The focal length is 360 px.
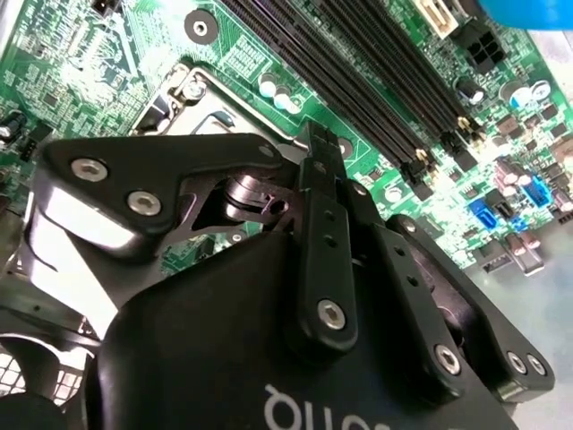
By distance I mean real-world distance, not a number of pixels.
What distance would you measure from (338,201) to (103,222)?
0.265ft

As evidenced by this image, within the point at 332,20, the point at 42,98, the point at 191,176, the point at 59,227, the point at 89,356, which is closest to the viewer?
the point at 59,227

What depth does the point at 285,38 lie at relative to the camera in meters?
0.13

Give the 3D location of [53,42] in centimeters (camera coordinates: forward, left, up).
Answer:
(13.0, 8.6, 6.4)

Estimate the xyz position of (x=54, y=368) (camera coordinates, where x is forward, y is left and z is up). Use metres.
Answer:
(0.168, 0.110, -0.074)

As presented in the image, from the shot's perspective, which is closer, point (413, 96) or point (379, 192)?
point (413, 96)

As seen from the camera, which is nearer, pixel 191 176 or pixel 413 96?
pixel 191 176

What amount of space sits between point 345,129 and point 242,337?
114mm

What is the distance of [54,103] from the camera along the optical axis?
145 millimetres

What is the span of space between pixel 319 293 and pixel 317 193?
0.137 feet

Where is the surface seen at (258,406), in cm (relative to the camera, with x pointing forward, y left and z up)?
(5.6, 0.4, -3.0)

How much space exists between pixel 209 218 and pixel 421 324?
6.9 cm

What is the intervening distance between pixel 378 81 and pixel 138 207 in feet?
0.36

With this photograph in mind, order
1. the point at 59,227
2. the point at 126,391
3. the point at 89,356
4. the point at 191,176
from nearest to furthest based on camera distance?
the point at 126,391, the point at 59,227, the point at 191,176, the point at 89,356

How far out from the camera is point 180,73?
0.449 feet

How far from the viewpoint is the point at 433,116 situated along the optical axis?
14.5 centimetres

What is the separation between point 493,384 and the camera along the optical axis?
0.09 metres

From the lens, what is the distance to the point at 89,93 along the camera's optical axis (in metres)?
0.14

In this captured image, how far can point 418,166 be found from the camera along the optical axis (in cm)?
15.6

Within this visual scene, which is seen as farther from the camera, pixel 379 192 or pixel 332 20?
pixel 379 192

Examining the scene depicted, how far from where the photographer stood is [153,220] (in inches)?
2.86

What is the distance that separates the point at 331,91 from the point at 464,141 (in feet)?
0.19

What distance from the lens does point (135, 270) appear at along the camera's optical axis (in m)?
0.07
